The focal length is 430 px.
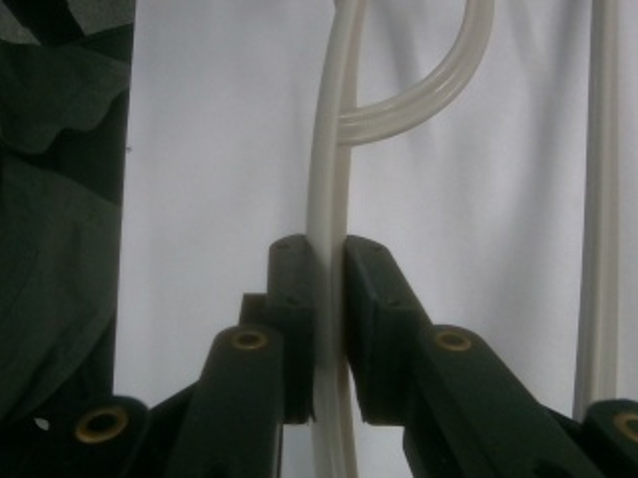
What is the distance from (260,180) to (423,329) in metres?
0.141

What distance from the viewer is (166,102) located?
0.217 metres

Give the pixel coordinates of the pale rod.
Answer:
(331,150)

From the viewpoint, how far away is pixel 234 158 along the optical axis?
20.2 centimetres

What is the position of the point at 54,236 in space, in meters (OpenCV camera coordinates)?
(-0.199, -0.002, 0.310)

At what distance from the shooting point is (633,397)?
151mm

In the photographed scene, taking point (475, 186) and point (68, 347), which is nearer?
point (475, 186)

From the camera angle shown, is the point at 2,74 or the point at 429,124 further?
the point at 2,74

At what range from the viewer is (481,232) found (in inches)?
6.96

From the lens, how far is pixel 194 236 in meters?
0.195

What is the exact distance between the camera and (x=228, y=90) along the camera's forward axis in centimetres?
21.3

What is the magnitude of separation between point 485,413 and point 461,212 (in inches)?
5.32

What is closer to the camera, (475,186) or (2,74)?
(475,186)

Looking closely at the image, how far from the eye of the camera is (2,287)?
0.289 m

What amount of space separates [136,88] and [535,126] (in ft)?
0.630

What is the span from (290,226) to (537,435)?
0.145 m

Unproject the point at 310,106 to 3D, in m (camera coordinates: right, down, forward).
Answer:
(-0.005, -0.062, 0.204)

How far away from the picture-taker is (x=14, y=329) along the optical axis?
0.287 m
